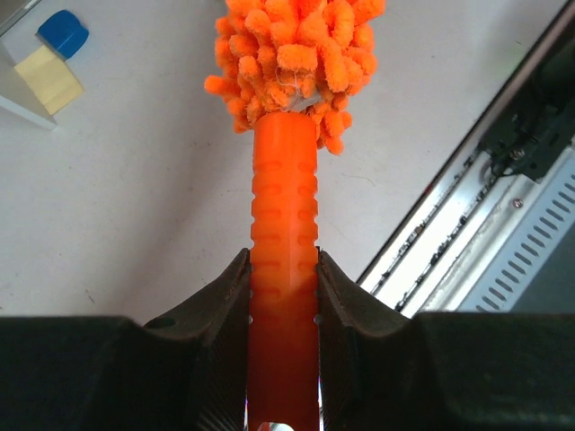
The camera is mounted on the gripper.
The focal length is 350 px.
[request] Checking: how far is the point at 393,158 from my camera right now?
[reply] The point at 393,158 appears at a camera distance of 37.6 centimeters.
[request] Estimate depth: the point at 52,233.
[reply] Seen from the camera, the point at 52,233 lies at a depth of 40.1 centimeters.
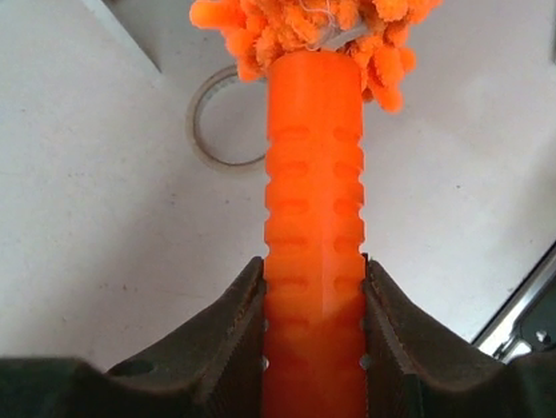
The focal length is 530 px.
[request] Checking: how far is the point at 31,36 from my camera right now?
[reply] The point at 31,36 appears at a camera distance of 48.7 centimeters.
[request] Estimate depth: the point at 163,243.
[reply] Seen from the camera, the point at 163,243 lies at a depth of 41.9 centimeters.
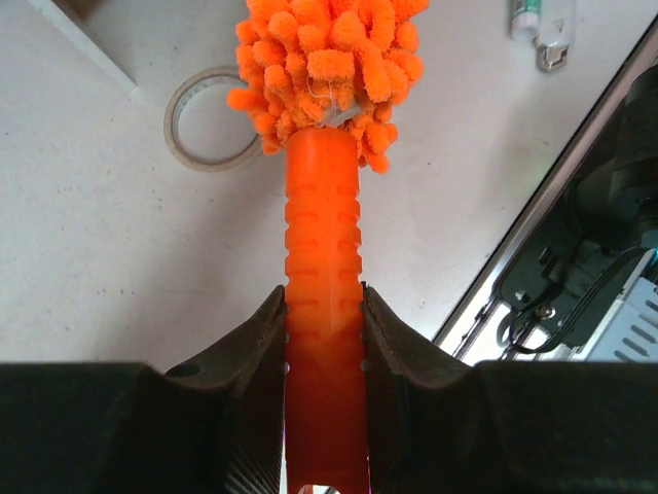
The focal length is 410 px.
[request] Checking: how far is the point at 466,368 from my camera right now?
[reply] The point at 466,368 appears at a camera distance of 7.5 centimeters.
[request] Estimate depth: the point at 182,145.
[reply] Seen from the camera, the point at 182,145 lies at a depth of 34.1 centimeters.
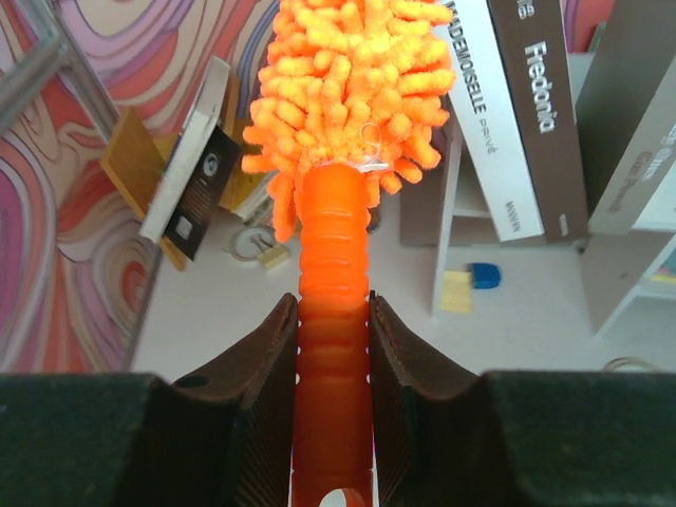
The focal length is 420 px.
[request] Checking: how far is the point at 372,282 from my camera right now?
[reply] The point at 372,282 appears at a camera distance of 73.2 centimeters.
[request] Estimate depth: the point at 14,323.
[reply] Seen from the camera, the point at 14,323 lies at a depth of 52.7 centimeters.
